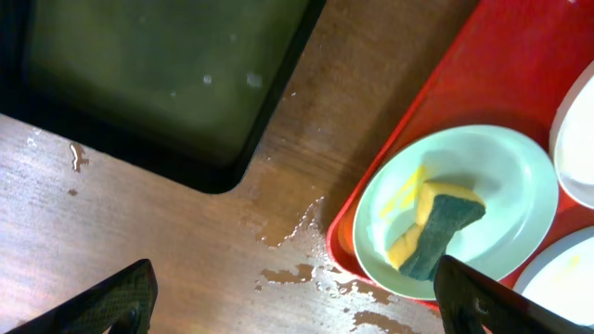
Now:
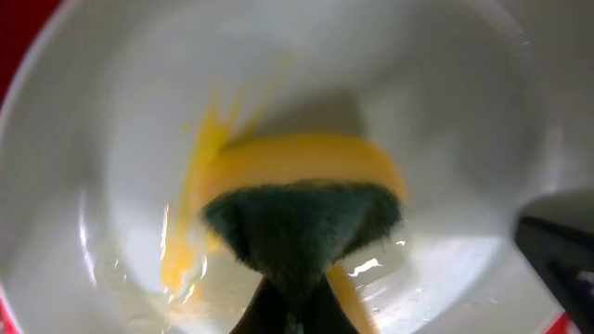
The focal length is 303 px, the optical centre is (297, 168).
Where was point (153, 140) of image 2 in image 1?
[412, 156]
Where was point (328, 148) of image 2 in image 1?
[461, 178]
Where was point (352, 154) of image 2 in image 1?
[467, 182]
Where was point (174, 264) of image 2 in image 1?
[393, 198]
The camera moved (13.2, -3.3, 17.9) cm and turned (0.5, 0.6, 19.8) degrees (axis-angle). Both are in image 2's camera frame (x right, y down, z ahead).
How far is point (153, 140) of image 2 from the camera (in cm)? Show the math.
In image 1: (412, 156)
Lens distortion: small
Without the rotation = (412, 156) rotated by (-0.5, -0.6, -19.8) degrees = (398, 121)
Shift in x = 398 − 153 = 245 px
Pixels from centre = 398 − 297 = 101 px
Depth = (focal length × move right − pixels from centre × move ahead) ÷ shift = (303 × 13.2 − 101 × 17.9) ÷ 245 = (3999.6 − 1807.9) ÷ 245 = 2191.7 ÷ 245 = 8.9 cm
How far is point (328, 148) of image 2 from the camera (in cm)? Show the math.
In image 1: (461, 178)
Lens distortion: small
Without the rotation = (461, 178) rotated by (-0.5, -0.6, -19.8) degrees = (451, 125)
Shift in x = 451 − 328 = 123 px
Pixels from centre = 451 − 297 = 154 px
Depth = (focal length × move right − pixels from centre × move ahead) ÷ shift = (303 × 13.2 − 154 × 17.9) ÷ 123 = (3999.6 − 2756.6) ÷ 123 = 1243 ÷ 123 = 10.1 cm
